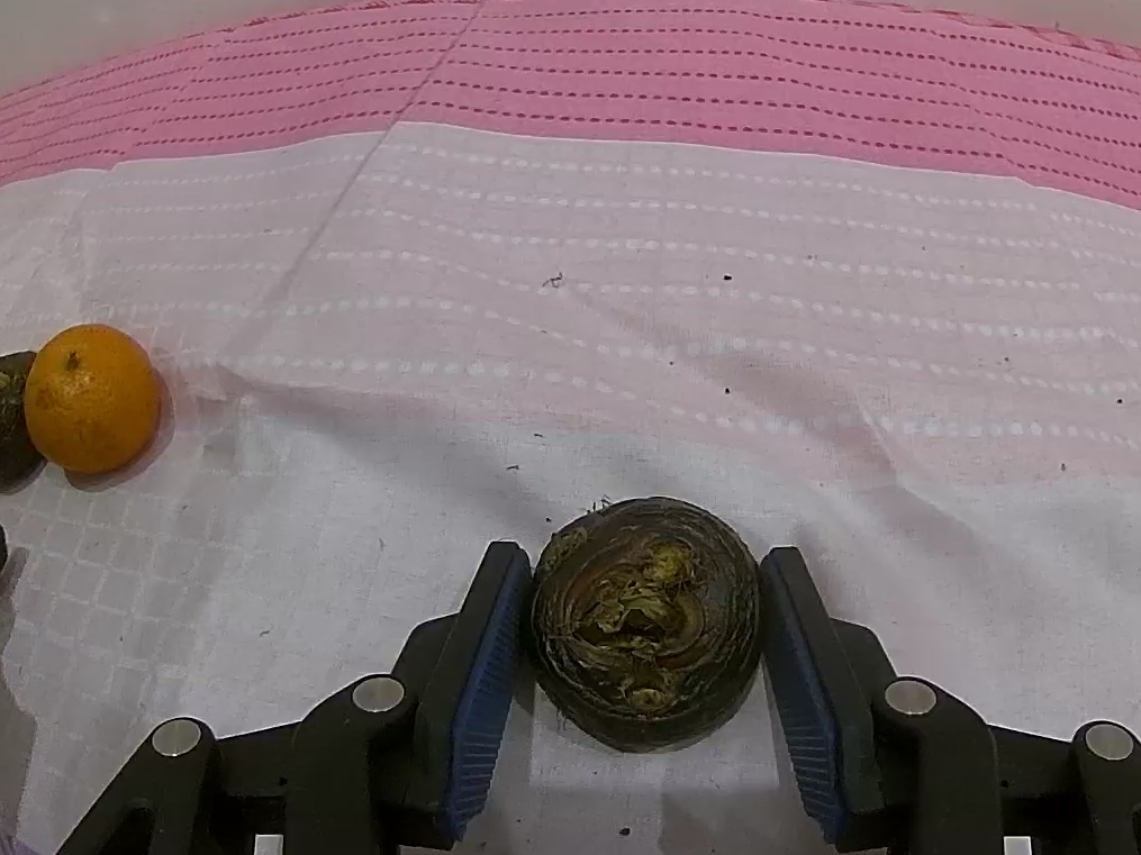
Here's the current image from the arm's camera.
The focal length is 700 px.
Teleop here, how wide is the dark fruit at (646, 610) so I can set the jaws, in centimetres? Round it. Probably around 4 cm.
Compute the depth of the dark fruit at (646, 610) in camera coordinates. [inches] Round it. The depth is 4 in.
